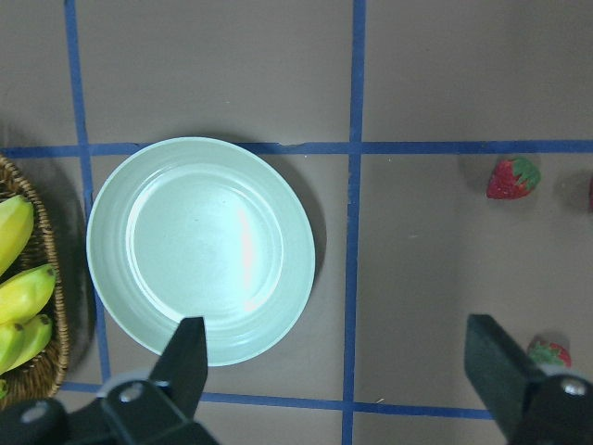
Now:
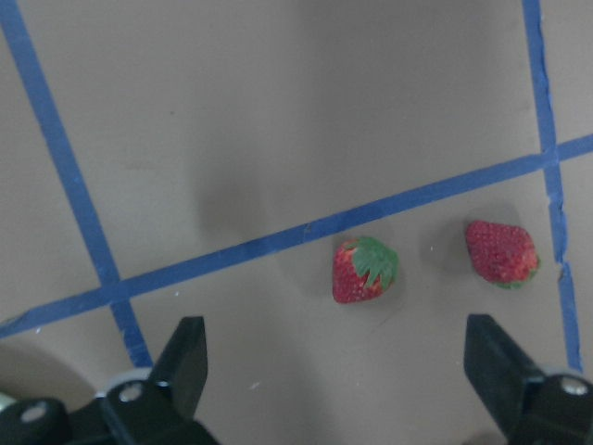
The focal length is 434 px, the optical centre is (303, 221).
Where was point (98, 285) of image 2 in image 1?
[348, 140]
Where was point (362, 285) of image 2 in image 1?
[514, 182]
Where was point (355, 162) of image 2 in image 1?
[530, 110]
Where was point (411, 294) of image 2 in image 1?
[538, 212]
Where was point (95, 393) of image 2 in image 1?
[321, 206]
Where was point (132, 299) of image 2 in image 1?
[362, 155]
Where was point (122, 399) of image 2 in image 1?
on the gripper
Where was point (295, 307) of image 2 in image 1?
[457, 194]
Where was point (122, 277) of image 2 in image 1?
[362, 140]
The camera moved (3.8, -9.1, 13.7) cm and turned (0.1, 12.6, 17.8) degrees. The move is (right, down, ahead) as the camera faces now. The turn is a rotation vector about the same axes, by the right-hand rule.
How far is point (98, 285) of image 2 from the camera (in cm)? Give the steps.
Same point in image 1: (348, 140)
Lens distortion: small
With the camera's turn undone = (348, 140) rotated by (-0.1, -12.6, -17.8) degrees = (227, 145)
Parallax in y = 145 - 285 = -140 px
Pixels from centre = 145 - 221 = -76 px
Depth = (focal length · move down - pixels from centre · move ahead) / parallax = (434 · (-9.1) - (-76) · 13.7) / (-140) = (-3949.4 - (-1041.2)) / (-140) = -2908.2 / (-140) = 20.8 cm
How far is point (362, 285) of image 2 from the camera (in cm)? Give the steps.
Same point in image 1: (514, 182)
Lens distortion: small
With the camera's turn undone = (514, 182) rotated by (-0.1, -12.6, -17.8) degrees = (387, 141)
Parallax in y = 141 - 285 = -144 px
Pixels from centre = 141 - 221 = -80 px
Depth = (focal length · move down - pixels from centre · move ahead) / parallax = (434 · (-9.1) - (-80) · 13.7) / (-144) = (-3949.4 - (-1096)) / (-144) = -2853.4 / (-144) = 19.8 cm
